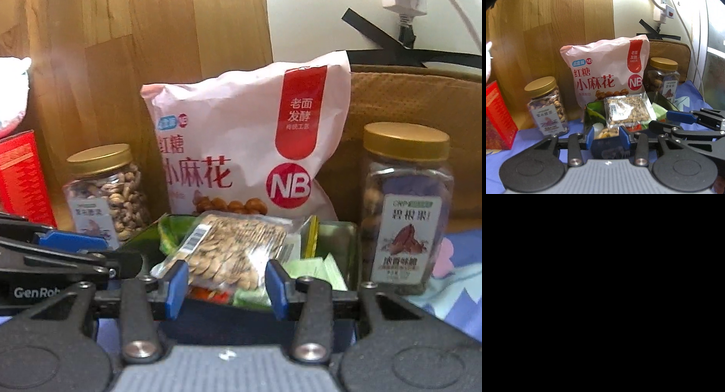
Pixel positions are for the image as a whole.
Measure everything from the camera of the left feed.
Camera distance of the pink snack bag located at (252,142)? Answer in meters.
The pink snack bag located at (252,142) sits about 0.28m away.
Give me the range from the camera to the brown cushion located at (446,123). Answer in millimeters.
Estimated at 271mm.
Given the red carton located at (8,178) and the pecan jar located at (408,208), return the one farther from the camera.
The red carton is deeper.
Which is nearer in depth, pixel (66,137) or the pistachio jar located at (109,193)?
The pistachio jar located at (109,193), it seems.
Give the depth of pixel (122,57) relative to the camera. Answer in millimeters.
339mm from the camera.
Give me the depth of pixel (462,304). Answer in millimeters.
Somewhere near 207mm.
